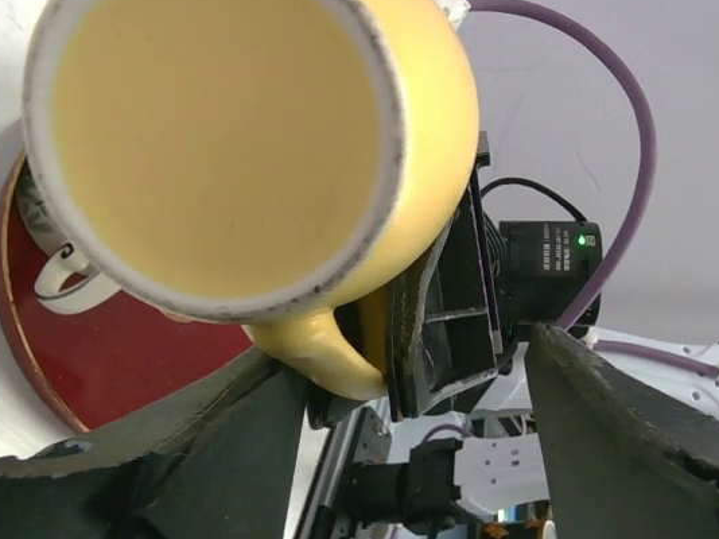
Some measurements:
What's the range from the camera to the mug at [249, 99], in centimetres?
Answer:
about 8.2 cm
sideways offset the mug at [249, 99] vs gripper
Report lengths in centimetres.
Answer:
2.4 cm left
